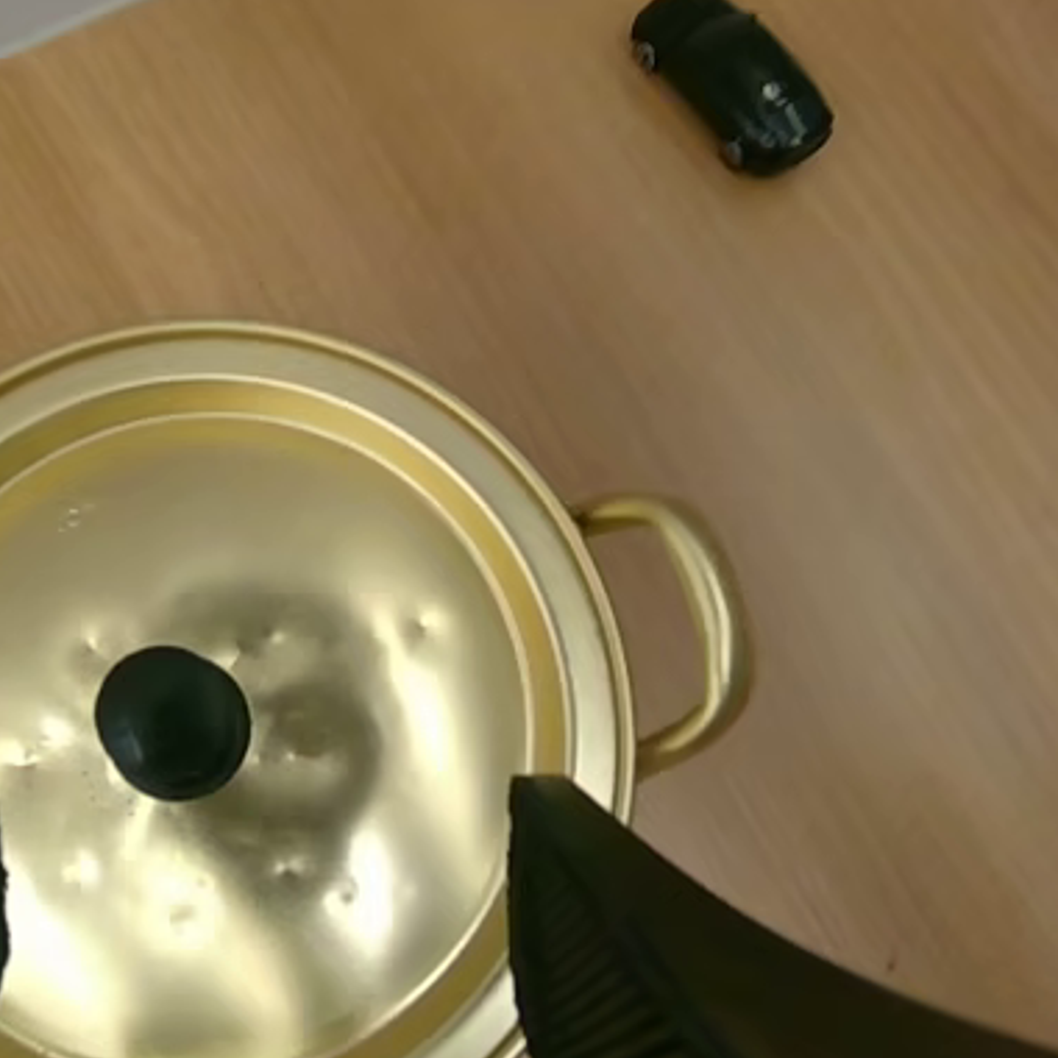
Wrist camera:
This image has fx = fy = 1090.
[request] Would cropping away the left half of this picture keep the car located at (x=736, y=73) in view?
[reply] yes
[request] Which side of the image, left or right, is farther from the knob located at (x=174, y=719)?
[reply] right
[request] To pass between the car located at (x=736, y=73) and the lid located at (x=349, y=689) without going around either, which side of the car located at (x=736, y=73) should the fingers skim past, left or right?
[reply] left
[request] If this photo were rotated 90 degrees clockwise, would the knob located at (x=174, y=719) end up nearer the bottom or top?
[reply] top
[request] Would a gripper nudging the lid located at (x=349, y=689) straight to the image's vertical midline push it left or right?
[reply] right
